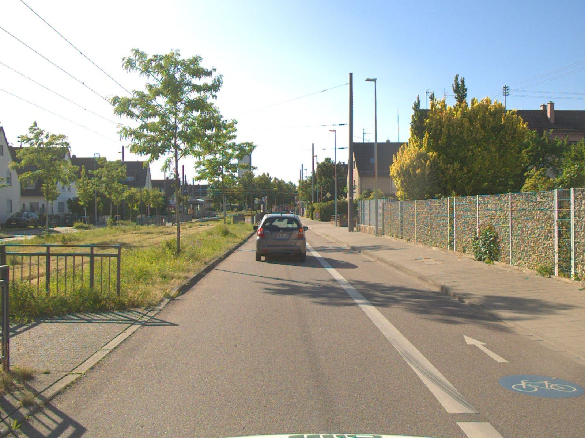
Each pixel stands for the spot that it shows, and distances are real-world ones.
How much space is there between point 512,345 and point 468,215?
11.9 m

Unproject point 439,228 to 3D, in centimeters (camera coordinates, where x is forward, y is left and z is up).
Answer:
(2223, -555, -35)

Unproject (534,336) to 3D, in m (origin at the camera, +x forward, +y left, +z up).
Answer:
(7.91, -3.26, -1.51)

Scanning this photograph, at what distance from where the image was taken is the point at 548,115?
195ft

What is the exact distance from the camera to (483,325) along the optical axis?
28.3 feet

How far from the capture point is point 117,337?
7642mm

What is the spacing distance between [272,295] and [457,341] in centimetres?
470

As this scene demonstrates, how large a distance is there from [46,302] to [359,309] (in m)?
4.91

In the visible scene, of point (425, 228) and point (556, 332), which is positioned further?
point (425, 228)

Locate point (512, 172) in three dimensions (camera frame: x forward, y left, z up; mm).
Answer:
(32182, -12081, 2468)

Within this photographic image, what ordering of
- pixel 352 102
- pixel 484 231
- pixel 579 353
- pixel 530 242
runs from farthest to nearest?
pixel 352 102 → pixel 484 231 → pixel 530 242 → pixel 579 353

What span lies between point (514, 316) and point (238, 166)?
24.7 m

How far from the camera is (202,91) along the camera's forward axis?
17521mm

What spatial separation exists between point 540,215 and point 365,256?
9048 mm

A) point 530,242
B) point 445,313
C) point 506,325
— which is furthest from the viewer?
point 530,242

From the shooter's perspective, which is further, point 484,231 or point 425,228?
point 425,228

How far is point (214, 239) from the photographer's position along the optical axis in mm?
27493

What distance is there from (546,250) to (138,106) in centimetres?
1145

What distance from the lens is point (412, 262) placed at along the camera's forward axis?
17665mm

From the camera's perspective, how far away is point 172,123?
58.3 ft

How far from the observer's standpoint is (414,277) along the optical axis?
15.2 metres

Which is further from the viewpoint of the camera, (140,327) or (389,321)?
(389,321)

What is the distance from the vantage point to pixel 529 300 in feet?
33.8
